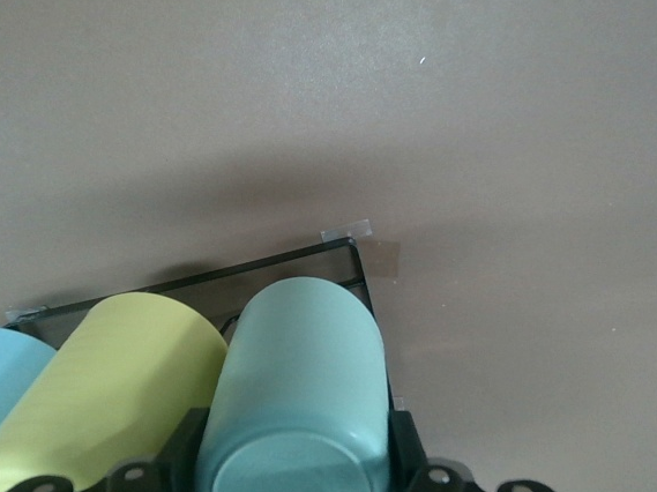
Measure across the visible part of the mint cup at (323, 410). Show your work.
Actual span ≈ 5.8 cm
Endpoints: (210, 410), (389, 410)
Span in the image = 389 - 210 = 179 px
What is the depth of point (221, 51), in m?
0.238
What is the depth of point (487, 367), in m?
0.308
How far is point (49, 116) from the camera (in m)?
0.244
